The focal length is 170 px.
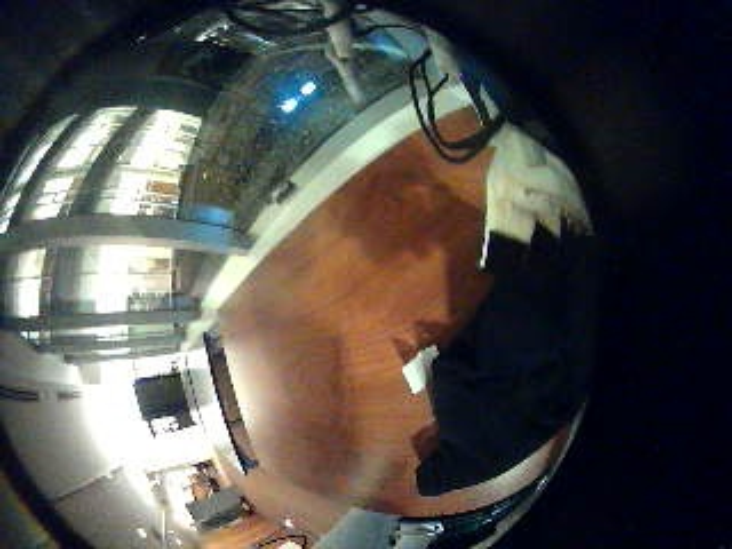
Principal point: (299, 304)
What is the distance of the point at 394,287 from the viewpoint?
0.195 meters

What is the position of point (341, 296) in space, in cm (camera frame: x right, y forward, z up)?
(6.6, 24.9, 1.3)

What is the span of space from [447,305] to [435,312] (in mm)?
15

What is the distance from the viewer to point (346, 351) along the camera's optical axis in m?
0.246

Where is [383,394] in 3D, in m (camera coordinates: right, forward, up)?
(0.118, 0.204, -0.124)

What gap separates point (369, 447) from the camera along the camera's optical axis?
8.24 inches

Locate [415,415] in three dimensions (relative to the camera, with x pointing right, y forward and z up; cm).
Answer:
(15.3, 16.9, -14.4)

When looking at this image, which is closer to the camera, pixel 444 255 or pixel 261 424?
pixel 444 255

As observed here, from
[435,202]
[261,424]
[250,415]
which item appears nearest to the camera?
[435,202]

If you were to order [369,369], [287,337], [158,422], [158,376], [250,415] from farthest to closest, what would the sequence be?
1. [158,422]
2. [158,376]
3. [250,415]
4. [287,337]
5. [369,369]

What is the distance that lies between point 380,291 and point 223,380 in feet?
8.849

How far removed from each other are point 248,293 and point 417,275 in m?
0.380

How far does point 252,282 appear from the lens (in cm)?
42.5

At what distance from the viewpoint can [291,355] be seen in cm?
32.9

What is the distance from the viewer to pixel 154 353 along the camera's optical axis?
3231 millimetres

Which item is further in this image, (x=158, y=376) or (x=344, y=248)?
(x=158, y=376)

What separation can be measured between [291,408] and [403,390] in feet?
0.788

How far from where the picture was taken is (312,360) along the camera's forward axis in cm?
29.2

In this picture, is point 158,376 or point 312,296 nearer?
point 312,296

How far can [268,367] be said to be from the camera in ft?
1.263

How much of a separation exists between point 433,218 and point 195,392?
1.612 meters

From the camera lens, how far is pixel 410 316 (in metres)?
0.182

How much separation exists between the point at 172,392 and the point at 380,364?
16.851 ft
